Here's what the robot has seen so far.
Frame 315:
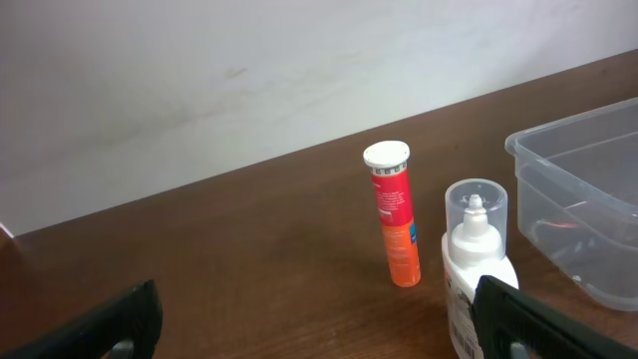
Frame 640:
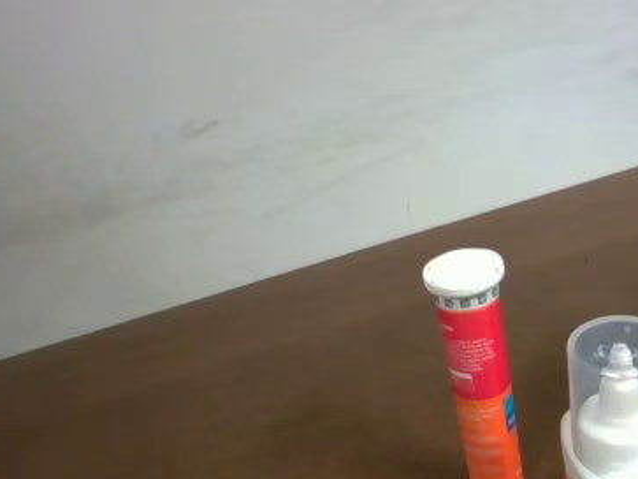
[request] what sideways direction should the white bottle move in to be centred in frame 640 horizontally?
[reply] Left
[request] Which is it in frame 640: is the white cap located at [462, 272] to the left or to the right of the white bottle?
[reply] Left
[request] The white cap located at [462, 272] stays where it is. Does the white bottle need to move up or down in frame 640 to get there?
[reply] Up
